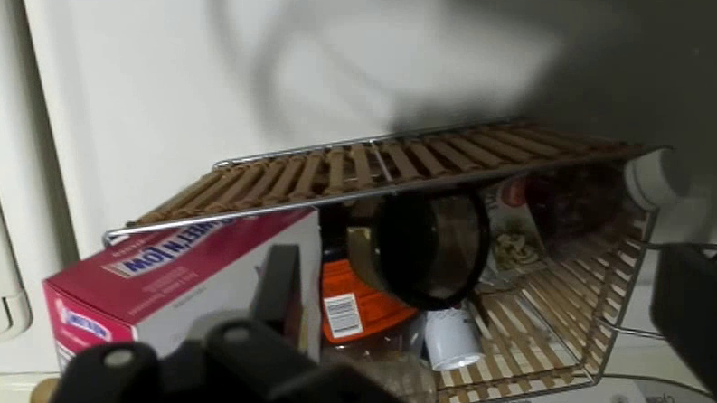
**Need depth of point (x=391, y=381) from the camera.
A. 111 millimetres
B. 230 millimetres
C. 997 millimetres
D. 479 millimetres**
D

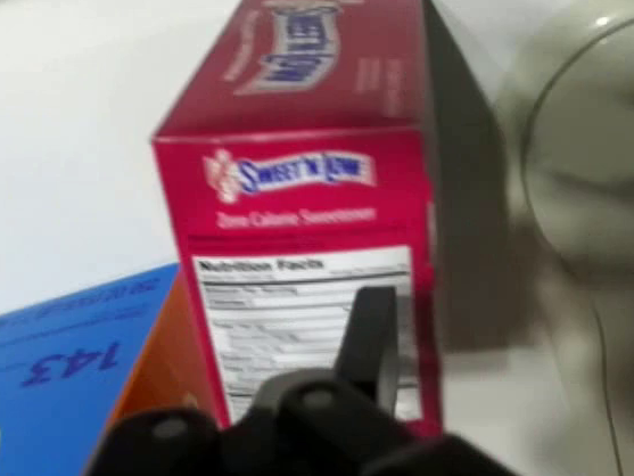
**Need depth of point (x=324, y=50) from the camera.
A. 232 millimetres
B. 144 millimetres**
A

